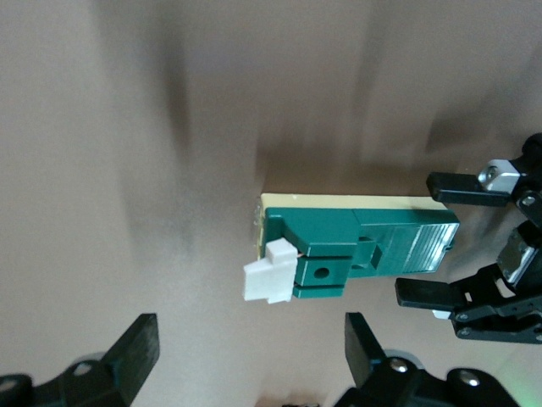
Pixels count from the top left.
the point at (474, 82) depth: 17.6cm
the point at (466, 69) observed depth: 17.1cm
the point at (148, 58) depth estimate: 14.9cm
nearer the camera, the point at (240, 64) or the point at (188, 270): the point at (240, 64)
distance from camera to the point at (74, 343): 24.7cm
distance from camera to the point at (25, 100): 15.2cm
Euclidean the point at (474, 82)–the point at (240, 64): 12.7cm
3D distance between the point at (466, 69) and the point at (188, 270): 20.4cm
